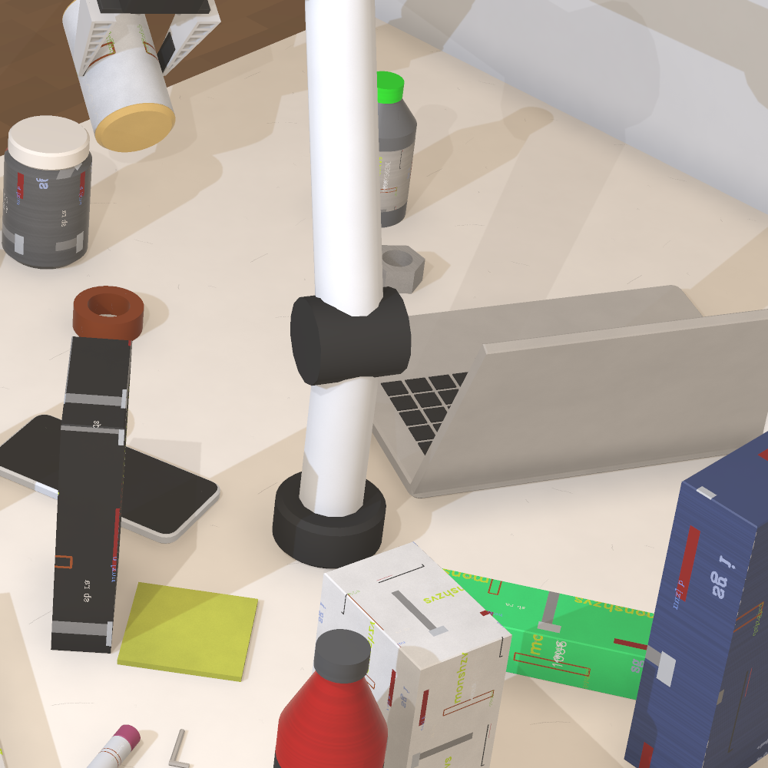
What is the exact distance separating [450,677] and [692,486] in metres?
0.18

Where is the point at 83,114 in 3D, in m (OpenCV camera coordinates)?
(-0.438, -0.392, 3.940)

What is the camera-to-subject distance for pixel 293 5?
4298mm

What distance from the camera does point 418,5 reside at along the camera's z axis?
2.46m

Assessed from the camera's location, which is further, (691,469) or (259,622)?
(691,469)

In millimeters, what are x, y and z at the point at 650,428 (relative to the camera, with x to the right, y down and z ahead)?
(188, 31, 1904)

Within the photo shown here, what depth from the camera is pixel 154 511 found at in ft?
6.04

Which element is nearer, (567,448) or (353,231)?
(353,231)

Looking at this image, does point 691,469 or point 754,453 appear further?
point 691,469

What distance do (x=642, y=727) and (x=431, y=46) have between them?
37.60 inches

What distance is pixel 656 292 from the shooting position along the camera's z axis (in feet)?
7.00

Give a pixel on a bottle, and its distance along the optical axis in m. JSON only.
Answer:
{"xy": [334, 711], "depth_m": 1.462}

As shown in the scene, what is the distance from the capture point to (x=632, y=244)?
2213mm

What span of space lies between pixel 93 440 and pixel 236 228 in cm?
56.4

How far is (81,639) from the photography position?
1.72 m

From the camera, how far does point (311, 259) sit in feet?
7.03

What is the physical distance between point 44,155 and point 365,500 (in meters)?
0.40

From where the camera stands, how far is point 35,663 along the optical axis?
5.618 ft
